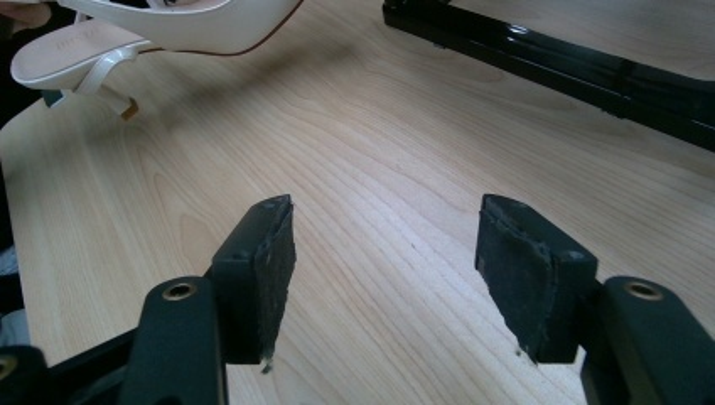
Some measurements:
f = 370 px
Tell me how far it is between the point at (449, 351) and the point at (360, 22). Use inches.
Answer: 11.0 inches.
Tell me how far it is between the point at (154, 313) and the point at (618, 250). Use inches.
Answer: 7.5 inches.
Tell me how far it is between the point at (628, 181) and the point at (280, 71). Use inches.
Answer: 10.5 inches.
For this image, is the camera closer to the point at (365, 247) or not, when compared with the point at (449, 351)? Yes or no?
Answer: No.
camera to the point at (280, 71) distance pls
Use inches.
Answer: 12.6 inches.
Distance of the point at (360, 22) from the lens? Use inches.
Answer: 12.8 inches.
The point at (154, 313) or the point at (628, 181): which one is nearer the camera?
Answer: The point at (154, 313).
